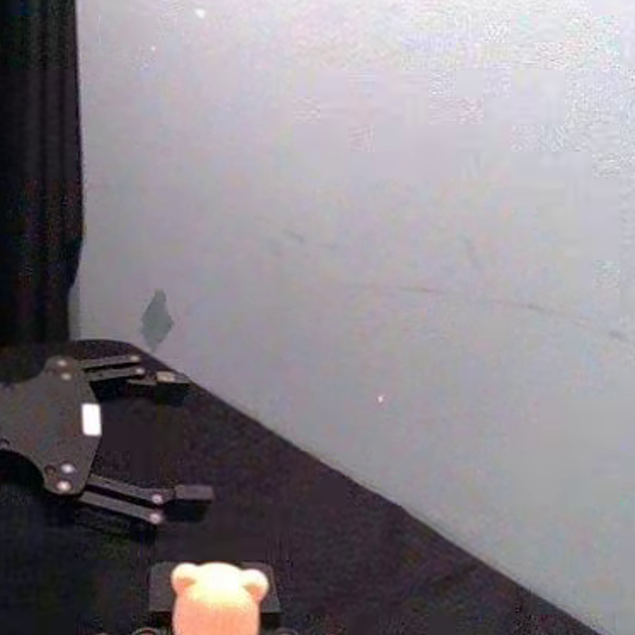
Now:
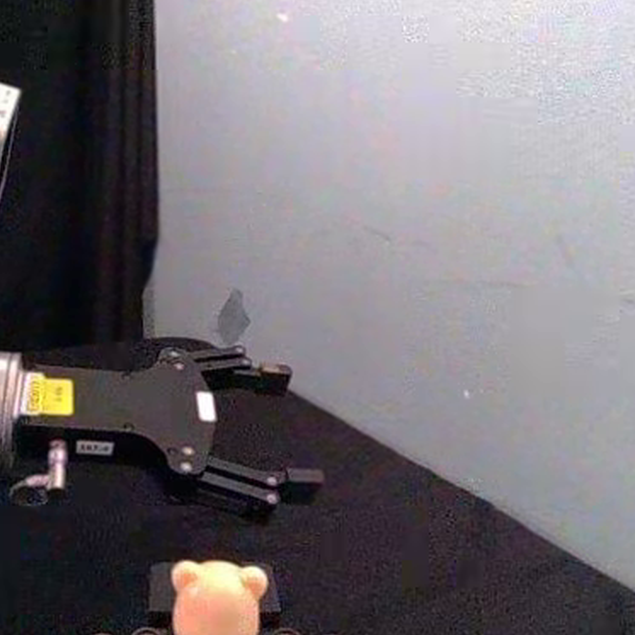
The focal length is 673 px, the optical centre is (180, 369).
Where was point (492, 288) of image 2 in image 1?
[403, 292]
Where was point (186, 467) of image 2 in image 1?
[63, 486]
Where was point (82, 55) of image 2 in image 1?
[1, 50]
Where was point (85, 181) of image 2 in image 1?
[7, 181]
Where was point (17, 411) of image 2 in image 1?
out of view
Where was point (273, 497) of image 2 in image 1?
[157, 517]
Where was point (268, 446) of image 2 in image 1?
[185, 455]
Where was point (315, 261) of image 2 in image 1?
[235, 264]
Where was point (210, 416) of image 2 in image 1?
[94, 430]
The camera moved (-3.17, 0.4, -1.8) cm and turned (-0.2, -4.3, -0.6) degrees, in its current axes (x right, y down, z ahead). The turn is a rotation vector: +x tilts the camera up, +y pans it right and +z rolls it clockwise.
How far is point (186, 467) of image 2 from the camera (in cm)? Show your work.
Match in image 1: (63, 486)
Lens distortion: small
Without the rotation = (63, 486) rotated by (0.2, 4.3, 0.6) degrees = (113, 481)
Parallax in x = 113 - 186 = -73 px
Pixels from centre = 113 - 180 = -67 px
Depth = (focal length · move right - pixels from centre · move ahead) / parallax = (673 · (-3.17) - (-67) · (-1.8)) / (-73) = (-2133.41 - 120.6) / (-73) = -2254.01 / (-73) = 30.9 cm
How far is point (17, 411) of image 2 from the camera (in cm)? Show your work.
Match in image 1: out of view, so can't triangulate
Depth by eye ≈ 31.8 cm
